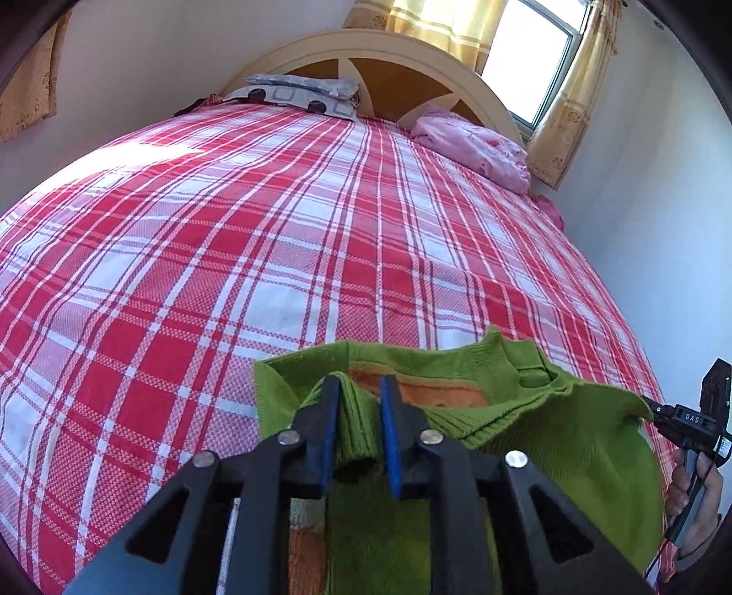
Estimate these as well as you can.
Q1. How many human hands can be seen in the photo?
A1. One hand

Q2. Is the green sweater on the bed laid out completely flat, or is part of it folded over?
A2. Part of it is folded over

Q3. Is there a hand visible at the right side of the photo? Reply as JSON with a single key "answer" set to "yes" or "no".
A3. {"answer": "yes"}

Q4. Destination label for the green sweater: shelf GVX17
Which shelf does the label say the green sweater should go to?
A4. The green sweater should go to shelf GVX17.

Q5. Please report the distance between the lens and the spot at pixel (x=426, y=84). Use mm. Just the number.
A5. 1039

